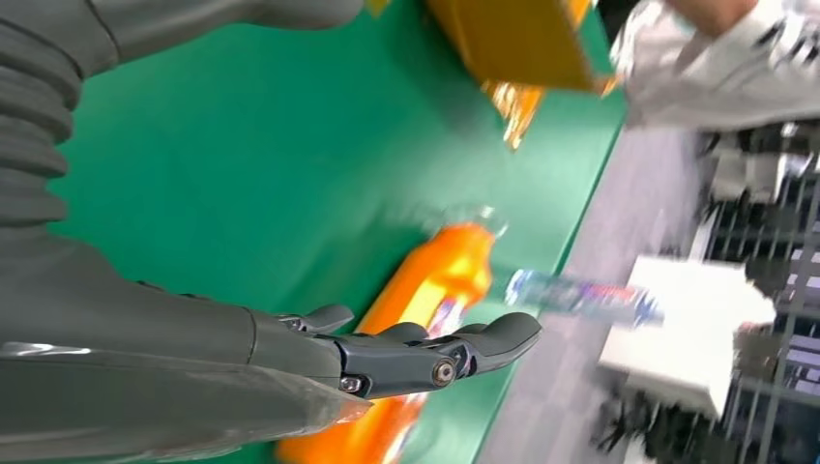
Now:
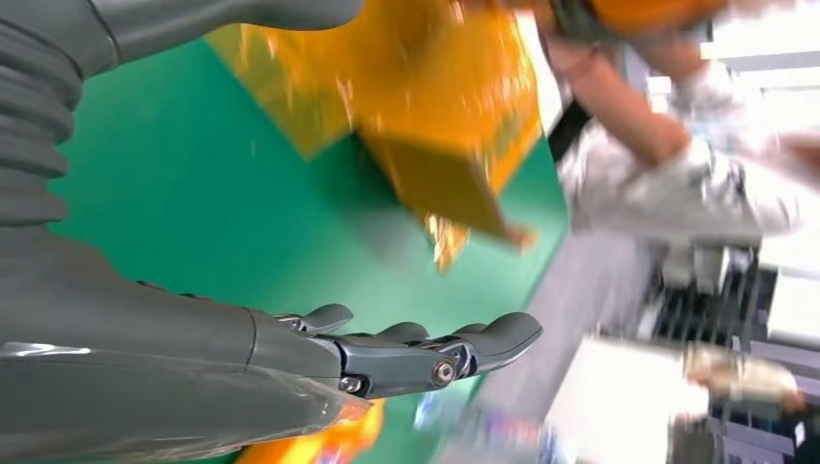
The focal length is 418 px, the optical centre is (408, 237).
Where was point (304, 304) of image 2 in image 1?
[390, 172]
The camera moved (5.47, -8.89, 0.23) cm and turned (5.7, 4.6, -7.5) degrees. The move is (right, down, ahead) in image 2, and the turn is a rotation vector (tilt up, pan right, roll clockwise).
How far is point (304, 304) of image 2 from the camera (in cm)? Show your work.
In image 1: (390, 172)
Lens distortion: small
With the camera's turn undone = (390, 172) rotated by (-5.7, -4.6, 7.5) degrees = (363, 210)
Shift in y = 210 - 304 = -94 px
Pixels from centre = 210 - 237 = -27 px
Depth = (focal length · move down - pixels from centre · move ahead) / shift = (418 · (-8.89) - (-27) · 0.23) / (-94) = (-3716.02 - (-6.21)) / (-94) = -3709.81 / (-94) = 39.5 cm
